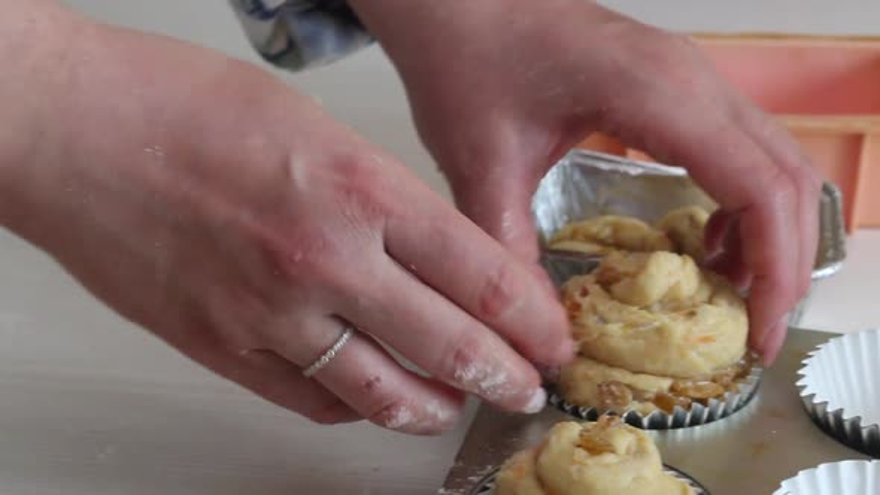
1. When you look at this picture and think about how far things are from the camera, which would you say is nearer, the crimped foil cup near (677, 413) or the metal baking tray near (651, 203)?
crimped foil cup
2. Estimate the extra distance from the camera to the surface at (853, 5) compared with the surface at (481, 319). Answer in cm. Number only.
43.7
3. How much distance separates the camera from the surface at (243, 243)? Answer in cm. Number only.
45.1
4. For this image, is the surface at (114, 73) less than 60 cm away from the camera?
Yes
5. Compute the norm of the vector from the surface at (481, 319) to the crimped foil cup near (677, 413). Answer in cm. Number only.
11.9
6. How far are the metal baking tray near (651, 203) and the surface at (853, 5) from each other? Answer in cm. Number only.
23.6
